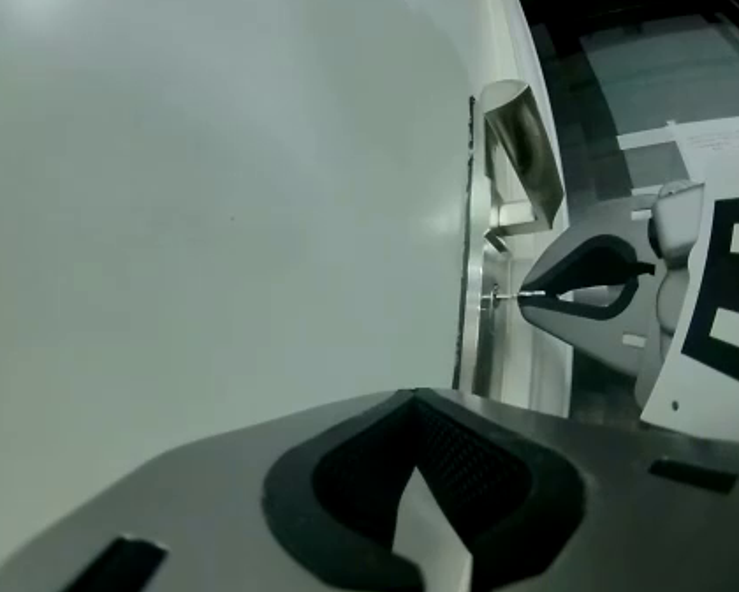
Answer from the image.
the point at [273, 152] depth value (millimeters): 87
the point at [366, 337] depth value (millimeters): 120
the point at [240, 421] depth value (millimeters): 80
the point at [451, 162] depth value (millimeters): 179
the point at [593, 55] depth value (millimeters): 505
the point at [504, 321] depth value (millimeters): 217
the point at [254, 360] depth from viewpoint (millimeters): 85
